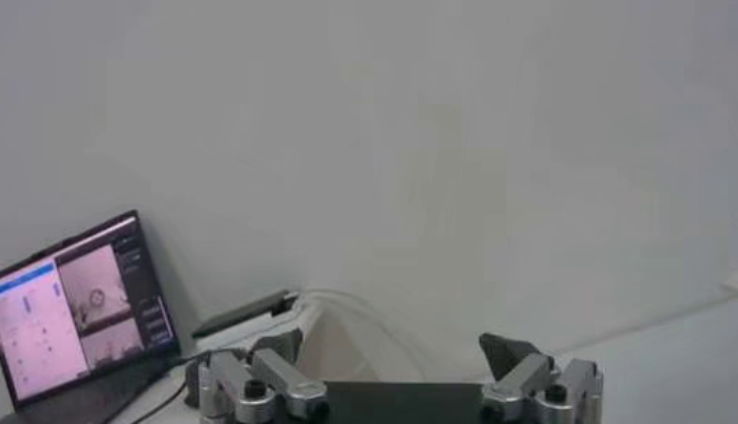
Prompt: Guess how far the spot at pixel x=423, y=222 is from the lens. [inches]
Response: Depth: 27.2 in.

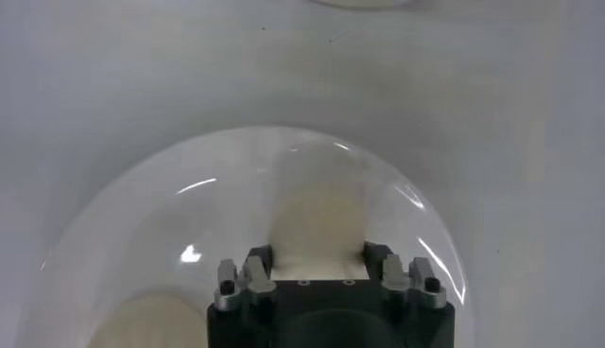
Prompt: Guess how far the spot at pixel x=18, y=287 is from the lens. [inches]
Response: Depth: 8.5 in.

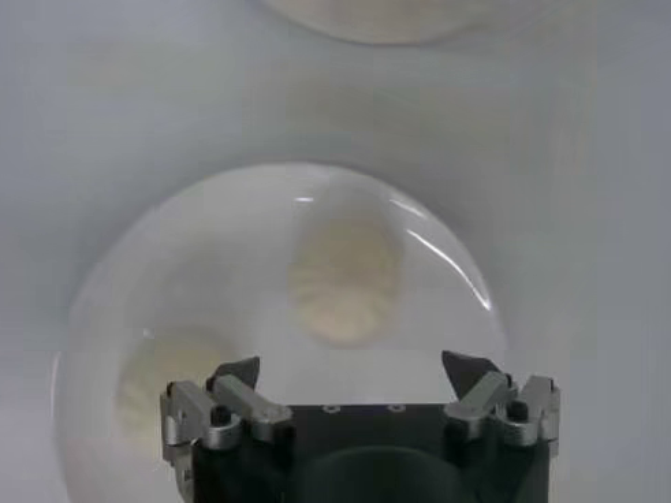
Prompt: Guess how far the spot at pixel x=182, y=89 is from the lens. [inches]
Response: Depth: 12.6 in.

